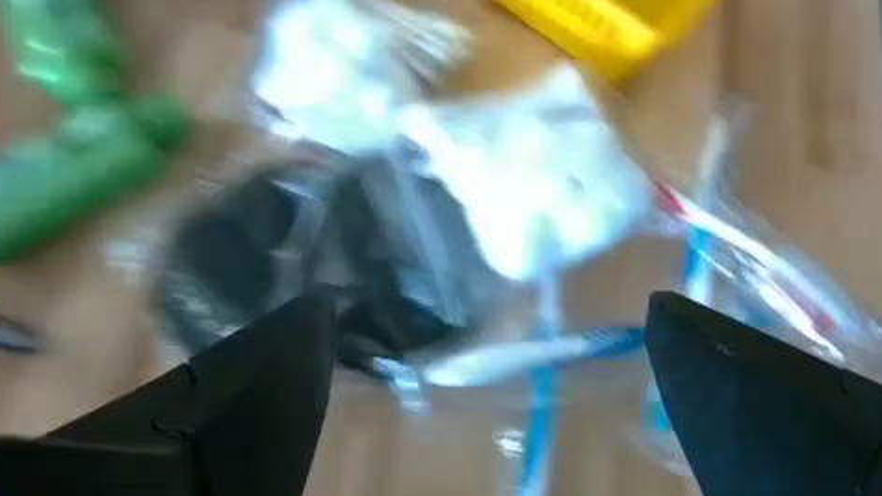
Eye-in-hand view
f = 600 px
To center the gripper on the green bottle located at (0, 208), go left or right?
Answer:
Left.
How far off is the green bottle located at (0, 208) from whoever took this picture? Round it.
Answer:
23 centimetres.
